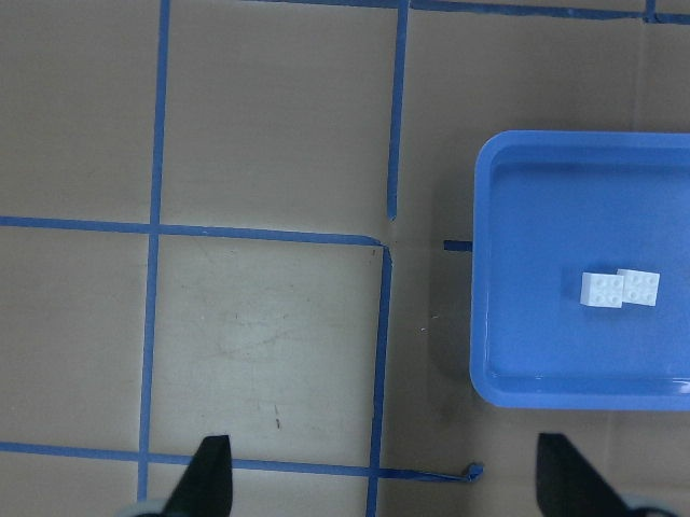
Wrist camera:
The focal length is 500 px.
Input: how far ahead along the gripper direction is the blue tray at (571, 204)
Output: 357 millimeters ahead.
Input: image from the wrist: is it up or down to get on the blue tray at (571, 204)
Output: Up, in the camera frame.
Input: Find the left/right offset of the blue tray at (571, 204) relative to the tips of the gripper.
Output: From here, 211 millimeters to the right.
